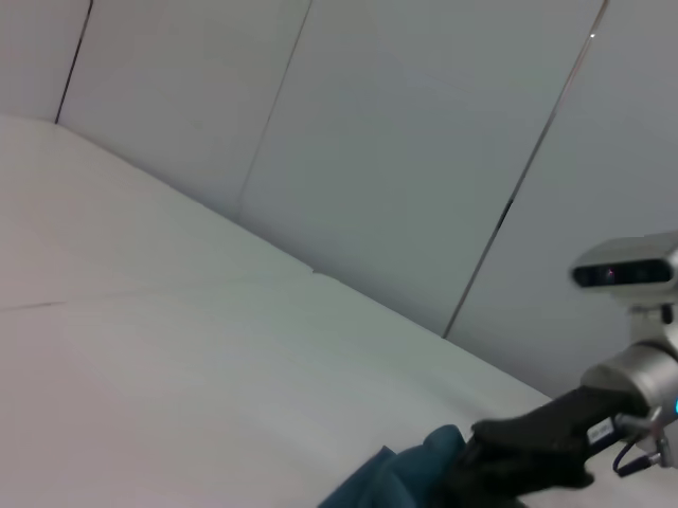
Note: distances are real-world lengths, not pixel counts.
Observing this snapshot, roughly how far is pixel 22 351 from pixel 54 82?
0.827m

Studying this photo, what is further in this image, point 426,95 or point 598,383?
point 426,95

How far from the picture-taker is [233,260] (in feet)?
2.695

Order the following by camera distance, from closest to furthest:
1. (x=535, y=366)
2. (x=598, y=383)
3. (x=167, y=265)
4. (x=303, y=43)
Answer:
(x=598, y=383) < (x=167, y=265) < (x=535, y=366) < (x=303, y=43)

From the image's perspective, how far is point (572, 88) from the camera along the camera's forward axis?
803mm

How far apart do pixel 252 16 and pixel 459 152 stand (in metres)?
0.395

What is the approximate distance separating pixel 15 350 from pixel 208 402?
0.438 ft

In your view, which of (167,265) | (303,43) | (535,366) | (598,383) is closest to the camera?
(598,383)

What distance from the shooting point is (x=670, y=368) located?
470 millimetres

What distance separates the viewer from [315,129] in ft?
3.150

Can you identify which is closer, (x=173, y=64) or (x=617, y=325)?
(x=617, y=325)

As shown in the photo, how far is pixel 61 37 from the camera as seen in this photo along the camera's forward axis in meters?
1.102

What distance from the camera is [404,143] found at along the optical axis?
2.954 feet

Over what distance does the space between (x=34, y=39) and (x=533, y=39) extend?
78.1 centimetres

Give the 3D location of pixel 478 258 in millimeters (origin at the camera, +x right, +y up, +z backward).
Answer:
(196, 0, -863)

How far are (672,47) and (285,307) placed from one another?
538 millimetres

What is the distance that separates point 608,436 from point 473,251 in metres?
0.450

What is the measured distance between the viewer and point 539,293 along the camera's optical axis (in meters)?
0.831

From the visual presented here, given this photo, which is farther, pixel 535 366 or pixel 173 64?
pixel 173 64

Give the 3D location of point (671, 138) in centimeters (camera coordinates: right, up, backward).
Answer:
(39.4, 14.1, -75.8)

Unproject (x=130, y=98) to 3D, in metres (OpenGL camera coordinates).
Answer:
(-0.342, 0.273, -1.105)

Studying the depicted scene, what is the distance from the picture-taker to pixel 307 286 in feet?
2.765

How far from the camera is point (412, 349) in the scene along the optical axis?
2.513ft
